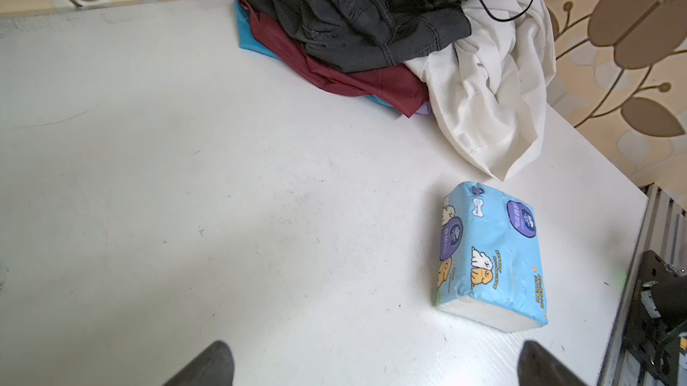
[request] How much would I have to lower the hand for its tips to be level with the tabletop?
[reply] 186 mm
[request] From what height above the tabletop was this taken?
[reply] 287 mm
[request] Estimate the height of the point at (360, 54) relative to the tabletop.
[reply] 51 mm
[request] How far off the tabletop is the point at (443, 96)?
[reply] 45 mm
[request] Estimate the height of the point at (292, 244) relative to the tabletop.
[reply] 0 mm
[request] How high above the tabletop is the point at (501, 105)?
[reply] 62 mm
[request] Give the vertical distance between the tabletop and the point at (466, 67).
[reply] 82 mm
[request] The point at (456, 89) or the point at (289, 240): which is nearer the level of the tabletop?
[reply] The point at (289, 240)
